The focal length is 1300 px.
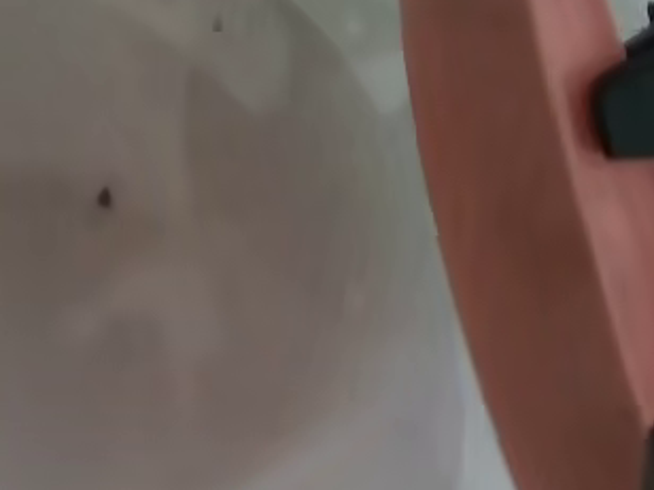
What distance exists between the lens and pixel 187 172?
0.878ft

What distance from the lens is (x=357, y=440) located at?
290mm

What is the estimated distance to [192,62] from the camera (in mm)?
272

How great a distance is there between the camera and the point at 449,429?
31.3cm

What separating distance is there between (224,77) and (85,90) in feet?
0.12

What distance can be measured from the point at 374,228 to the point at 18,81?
0.09 metres

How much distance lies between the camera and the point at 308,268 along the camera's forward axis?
287mm

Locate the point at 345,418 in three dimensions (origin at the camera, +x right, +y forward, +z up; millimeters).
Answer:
(4, 289, -39)

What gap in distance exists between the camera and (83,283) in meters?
0.25

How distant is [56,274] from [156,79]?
0.05 metres

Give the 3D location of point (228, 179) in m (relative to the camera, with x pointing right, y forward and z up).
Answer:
(-0.021, 0.275, 0.014)

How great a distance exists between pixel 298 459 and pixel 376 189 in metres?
0.07

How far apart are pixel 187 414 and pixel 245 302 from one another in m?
0.03

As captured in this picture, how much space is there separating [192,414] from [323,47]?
0.09 meters

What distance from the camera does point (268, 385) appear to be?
0.28 m

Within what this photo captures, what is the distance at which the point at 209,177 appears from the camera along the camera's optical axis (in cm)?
27.1

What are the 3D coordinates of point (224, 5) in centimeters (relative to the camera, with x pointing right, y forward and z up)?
(-2.2, 28.0, 5.1)

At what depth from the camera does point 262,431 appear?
27.3 centimetres
